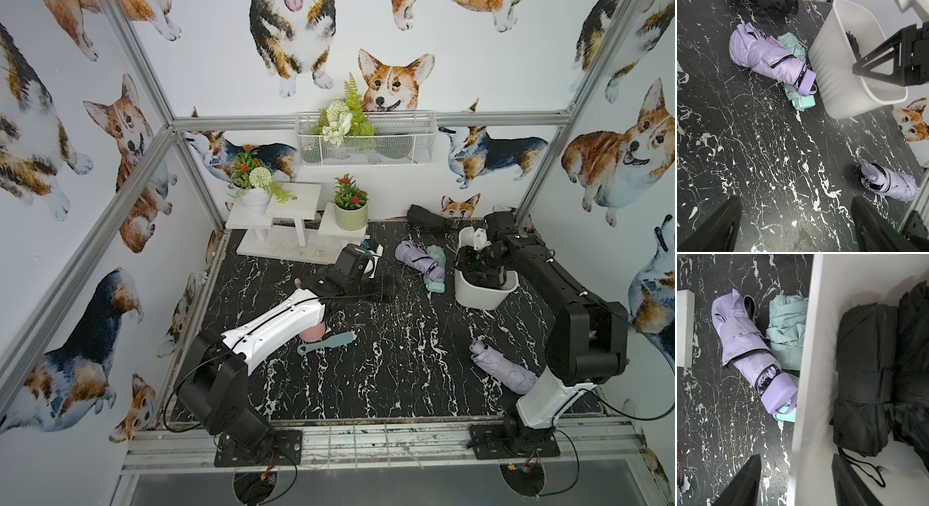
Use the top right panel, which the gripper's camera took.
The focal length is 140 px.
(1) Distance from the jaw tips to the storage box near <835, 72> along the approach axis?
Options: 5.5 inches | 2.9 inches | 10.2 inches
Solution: 10.2 inches
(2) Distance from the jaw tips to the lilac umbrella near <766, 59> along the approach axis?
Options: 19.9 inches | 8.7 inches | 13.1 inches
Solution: 8.7 inches
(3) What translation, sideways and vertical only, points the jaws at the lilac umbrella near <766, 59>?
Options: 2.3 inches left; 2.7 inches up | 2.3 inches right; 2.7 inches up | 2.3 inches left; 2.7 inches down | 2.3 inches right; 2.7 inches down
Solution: 2.3 inches left; 2.7 inches up
